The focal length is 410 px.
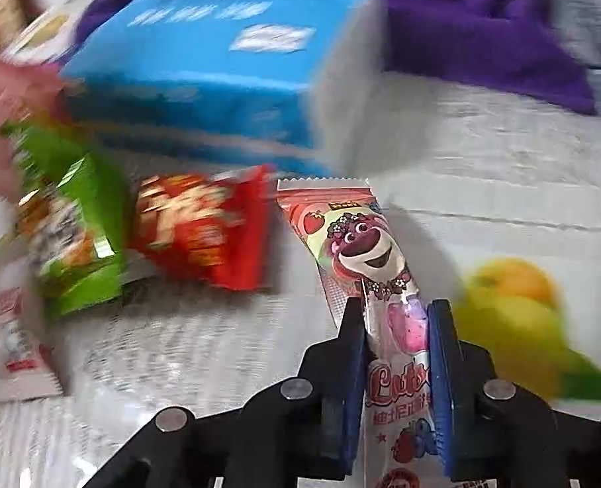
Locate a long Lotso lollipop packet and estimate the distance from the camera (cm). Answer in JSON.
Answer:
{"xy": [370, 253], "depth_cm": 12.1}

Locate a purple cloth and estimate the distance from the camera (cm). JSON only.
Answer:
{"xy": [496, 22], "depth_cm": 15.8}

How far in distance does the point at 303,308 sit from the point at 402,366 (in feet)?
0.170

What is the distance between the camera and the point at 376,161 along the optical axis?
17.4cm

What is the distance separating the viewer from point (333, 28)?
13.9 cm

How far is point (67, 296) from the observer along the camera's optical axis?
14.0 cm

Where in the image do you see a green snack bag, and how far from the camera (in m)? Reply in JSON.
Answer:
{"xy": [72, 221], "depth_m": 0.130}

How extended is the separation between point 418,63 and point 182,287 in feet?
0.520

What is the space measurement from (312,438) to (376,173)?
0.403ft

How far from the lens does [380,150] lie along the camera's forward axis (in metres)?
0.177

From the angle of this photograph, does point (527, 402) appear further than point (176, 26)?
No

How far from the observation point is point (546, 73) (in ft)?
0.534

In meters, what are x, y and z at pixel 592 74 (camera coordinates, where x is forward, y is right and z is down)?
(0.164, 0.154, -0.092)

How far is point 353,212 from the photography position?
0.429 ft

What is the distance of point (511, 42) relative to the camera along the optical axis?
0.522ft

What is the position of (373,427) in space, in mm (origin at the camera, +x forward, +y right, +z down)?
(94, 16, 46)

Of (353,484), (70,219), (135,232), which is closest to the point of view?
(353,484)

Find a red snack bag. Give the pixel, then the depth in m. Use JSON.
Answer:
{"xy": [203, 226], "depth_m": 0.150}

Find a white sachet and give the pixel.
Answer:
[16,339]

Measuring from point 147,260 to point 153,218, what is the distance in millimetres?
16

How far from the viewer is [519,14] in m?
0.162

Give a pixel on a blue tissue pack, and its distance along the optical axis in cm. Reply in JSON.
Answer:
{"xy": [216, 67], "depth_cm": 14.1}

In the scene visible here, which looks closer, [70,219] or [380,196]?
[70,219]
